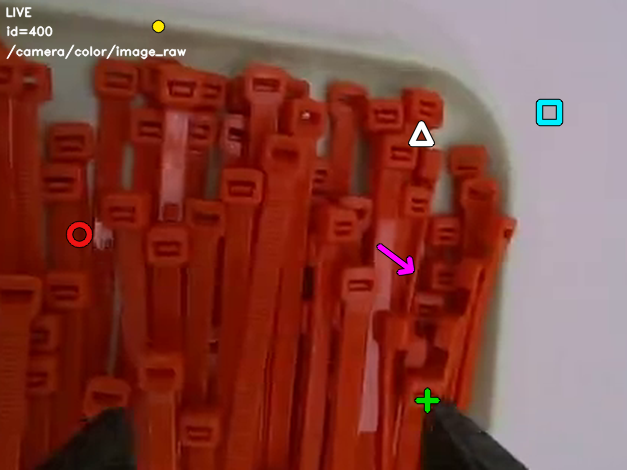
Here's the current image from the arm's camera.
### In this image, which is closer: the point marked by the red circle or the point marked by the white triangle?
The point marked by the red circle.

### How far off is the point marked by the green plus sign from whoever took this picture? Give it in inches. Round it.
Approximately 6 inches.

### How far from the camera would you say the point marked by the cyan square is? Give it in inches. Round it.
Approximately 7 inches.

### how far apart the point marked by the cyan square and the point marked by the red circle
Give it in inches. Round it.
Approximately 6 inches.

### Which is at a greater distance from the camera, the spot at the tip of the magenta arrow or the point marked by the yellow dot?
The spot at the tip of the magenta arrow.

